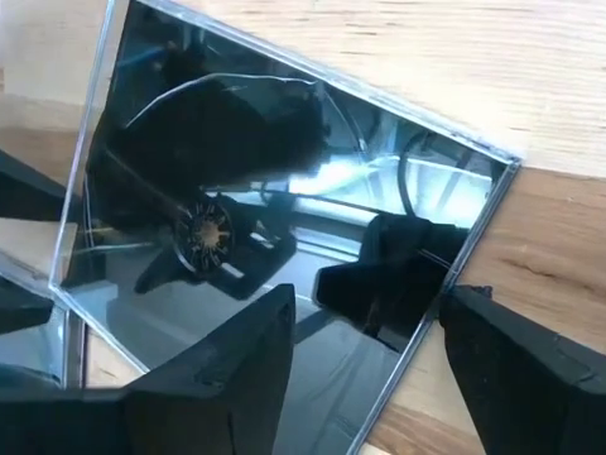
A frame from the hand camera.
Checking: how far is the point at (498, 200) from my camera right now?
A. 0.021 m
B. 0.093 m
C. 0.010 m
D. 0.045 m
B
Distance from camera to the point at (283, 325): does it exceed 0.17 m?
A. Yes
B. No
B
In three-dimensional space, how far apart are the point at (260, 401) and the point at (485, 92)?
A. 0.167 m
B. 0.083 m
B
Tell me if the point at (519, 58) is beyond 0.04 m from the camera.
A. Yes
B. No
A
i need the depth for the point at (260, 401)
A. 0.039 m
B. 0.020 m
C. 0.140 m
D. 0.073 m
D
